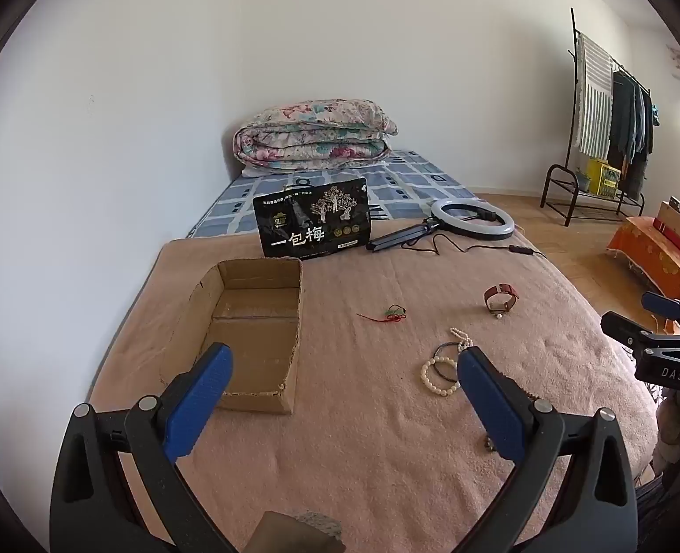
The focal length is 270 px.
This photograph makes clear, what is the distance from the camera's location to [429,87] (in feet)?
4.48

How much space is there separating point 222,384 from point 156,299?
53.5 cm

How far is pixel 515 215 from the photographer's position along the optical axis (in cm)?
152.0

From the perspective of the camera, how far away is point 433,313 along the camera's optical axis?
17.23 inches

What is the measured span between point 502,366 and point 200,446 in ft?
1.40

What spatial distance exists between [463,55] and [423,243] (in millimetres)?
1631

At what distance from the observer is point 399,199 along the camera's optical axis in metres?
0.92

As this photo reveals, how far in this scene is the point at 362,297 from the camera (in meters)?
0.48

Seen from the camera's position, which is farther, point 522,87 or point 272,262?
point 522,87

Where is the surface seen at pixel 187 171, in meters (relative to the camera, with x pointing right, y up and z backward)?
(-0.492, 0.334, -0.730)

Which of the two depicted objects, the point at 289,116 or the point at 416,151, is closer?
the point at 289,116

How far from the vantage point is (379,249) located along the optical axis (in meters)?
0.60

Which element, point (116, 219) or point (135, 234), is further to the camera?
point (135, 234)

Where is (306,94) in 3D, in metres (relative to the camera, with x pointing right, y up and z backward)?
(-0.207, 1.094, -1.365)

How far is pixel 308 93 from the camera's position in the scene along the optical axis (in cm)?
136.4

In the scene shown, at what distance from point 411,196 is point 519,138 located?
1443mm

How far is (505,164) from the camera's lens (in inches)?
65.09

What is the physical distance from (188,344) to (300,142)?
1035 mm

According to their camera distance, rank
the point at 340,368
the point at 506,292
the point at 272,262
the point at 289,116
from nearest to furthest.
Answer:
the point at 340,368, the point at 506,292, the point at 272,262, the point at 289,116

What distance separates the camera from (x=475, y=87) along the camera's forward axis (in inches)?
52.92

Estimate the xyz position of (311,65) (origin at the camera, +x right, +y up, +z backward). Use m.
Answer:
(-0.177, 1.257, -1.261)

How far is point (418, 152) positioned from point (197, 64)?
1.42m

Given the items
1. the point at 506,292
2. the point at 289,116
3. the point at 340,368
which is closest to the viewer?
the point at 340,368
